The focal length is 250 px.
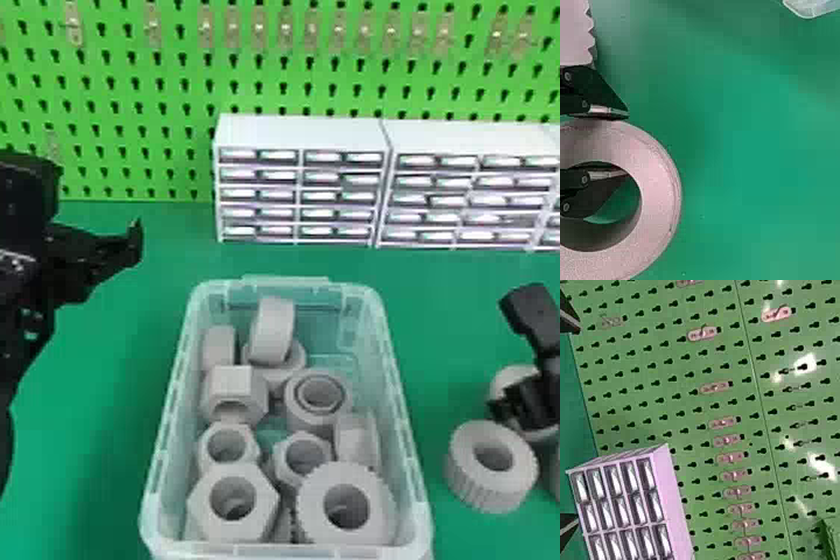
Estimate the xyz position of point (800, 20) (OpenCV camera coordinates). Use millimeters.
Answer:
(106, -126, 254)

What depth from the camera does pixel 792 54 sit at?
0.844ft

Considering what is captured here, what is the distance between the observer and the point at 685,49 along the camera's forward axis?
223 millimetres

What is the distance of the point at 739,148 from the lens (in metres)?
0.252

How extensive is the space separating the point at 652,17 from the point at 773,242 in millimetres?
260

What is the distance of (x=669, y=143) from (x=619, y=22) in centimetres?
10.5

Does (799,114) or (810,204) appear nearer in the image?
(799,114)

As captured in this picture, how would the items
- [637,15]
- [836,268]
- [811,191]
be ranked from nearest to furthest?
1. [637,15]
2. [811,191]
3. [836,268]

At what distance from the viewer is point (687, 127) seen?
23.3cm

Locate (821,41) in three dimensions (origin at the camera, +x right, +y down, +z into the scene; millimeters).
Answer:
(136, -110, 267)

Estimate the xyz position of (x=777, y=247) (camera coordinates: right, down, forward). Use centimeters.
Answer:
(9.1, 12.7, 28.5)

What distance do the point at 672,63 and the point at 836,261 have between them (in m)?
0.330

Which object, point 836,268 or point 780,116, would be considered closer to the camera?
point 780,116

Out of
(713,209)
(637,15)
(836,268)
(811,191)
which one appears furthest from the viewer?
(836,268)

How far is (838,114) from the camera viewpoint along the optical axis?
0.288 meters

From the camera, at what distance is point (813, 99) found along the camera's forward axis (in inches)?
10.77

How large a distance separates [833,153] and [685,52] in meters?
0.212

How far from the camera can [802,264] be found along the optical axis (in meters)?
0.301

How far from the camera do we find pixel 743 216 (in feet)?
0.867

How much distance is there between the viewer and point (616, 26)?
0.204m

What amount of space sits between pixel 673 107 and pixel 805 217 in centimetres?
20.6

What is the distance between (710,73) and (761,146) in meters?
0.091

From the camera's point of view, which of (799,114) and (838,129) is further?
(838,129)
